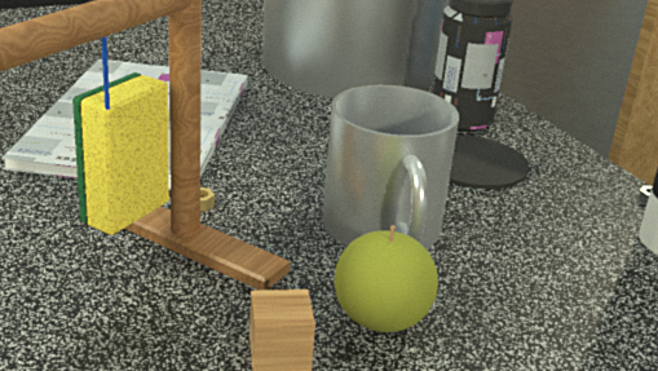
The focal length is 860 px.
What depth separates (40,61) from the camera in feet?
2.946

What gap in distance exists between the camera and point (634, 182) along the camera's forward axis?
2.473 feet

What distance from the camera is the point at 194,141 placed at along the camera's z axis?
0.570 metres

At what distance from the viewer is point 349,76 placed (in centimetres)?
85.6

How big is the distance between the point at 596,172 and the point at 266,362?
395 millimetres

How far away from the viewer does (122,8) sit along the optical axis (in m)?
0.473

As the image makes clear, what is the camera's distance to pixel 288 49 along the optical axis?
0.870 meters

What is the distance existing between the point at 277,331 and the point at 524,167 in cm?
34.5

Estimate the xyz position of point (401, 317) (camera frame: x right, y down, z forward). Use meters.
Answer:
(0.043, 0.078, 0.519)

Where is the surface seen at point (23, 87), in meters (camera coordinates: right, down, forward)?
(-0.300, -0.097, 0.836)

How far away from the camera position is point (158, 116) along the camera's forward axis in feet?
1.781

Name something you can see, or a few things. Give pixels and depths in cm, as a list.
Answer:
- pot [376, 23]: 82.9 cm
- mug [388, 163]: 58.8 cm
- sponge [122, 151]: 52.2 cm

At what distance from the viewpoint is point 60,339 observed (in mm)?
515
